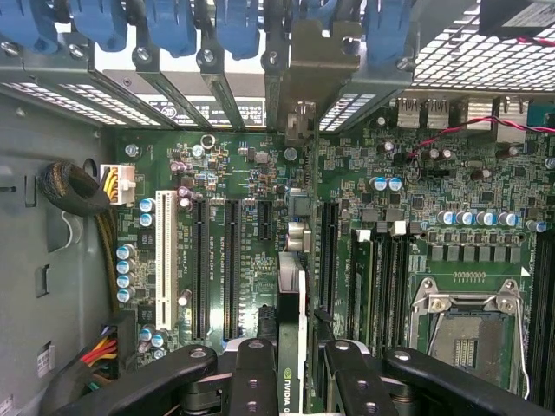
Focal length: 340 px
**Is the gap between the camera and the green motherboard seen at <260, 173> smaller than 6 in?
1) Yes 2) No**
2) No

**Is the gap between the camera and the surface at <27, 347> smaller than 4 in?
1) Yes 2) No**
2) No

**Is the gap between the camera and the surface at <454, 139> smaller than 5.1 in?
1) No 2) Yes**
1) No

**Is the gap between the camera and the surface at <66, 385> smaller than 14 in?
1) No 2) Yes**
2) Yes

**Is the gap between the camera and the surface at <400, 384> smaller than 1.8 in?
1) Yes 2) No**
2) No

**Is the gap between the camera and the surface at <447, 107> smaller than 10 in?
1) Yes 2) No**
1) Yes

